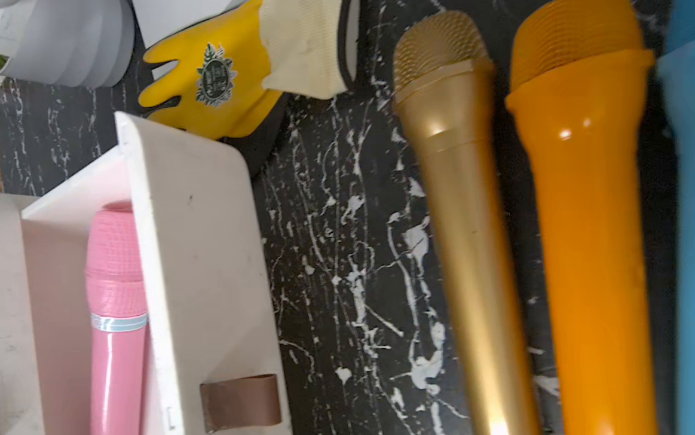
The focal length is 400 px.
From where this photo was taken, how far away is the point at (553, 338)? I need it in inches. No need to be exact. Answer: 8 inches
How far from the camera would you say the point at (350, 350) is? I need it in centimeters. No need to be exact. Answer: 28 centimeters
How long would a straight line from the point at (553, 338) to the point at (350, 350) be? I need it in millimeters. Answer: 123 millimeters
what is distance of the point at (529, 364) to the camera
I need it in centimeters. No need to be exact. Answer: 21 centimeters
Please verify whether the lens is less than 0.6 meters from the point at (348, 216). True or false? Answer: true
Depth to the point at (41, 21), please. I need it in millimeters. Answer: 326 millimeters
